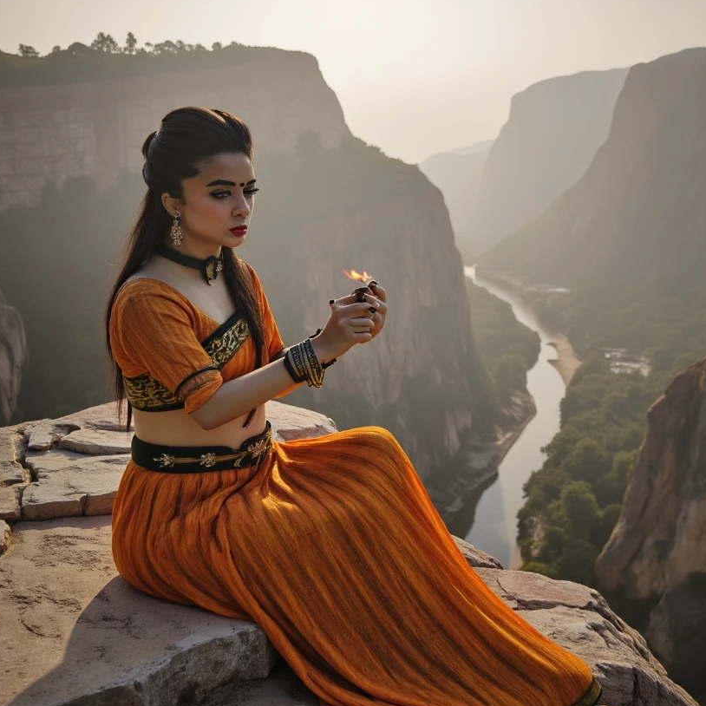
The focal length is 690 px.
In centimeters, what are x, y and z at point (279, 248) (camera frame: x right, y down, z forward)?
(-455, -652, 4274)

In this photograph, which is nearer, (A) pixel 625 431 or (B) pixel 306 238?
(A) pixel 625 431

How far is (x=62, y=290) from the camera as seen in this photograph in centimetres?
3330

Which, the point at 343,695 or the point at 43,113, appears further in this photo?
the point at 43,113

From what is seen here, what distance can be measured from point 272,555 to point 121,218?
3869 centimetres

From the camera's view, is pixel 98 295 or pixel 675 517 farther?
pixel 98 295

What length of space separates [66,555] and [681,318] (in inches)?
2513

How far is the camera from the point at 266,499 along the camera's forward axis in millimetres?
2770

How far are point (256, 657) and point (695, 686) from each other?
21651 millimetres

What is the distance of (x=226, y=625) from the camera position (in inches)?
103

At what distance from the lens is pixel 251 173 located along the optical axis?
2785 millimetres

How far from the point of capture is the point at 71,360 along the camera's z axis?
30279 millimetres

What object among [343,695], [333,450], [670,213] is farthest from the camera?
[670,213]

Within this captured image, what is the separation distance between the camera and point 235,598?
2.66m

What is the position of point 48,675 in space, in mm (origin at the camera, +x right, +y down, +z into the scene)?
(-1020, 1077, 2381)

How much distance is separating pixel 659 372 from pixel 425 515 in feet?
155

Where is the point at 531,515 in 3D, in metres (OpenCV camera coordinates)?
(7.84, 7.14, 30.28)

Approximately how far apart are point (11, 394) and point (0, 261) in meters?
8.48

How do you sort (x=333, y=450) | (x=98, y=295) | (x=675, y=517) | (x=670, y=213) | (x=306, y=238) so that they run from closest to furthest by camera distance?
(x=333, y=450) < (x=675, y=517) < (x=98, y=295) < (x=306, y=238) < (x=670, y=213)

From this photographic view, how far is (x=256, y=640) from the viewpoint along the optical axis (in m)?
2.64

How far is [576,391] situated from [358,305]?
4562cm

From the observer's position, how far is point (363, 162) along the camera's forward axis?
49.6 meters

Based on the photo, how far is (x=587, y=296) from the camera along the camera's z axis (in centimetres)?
7513
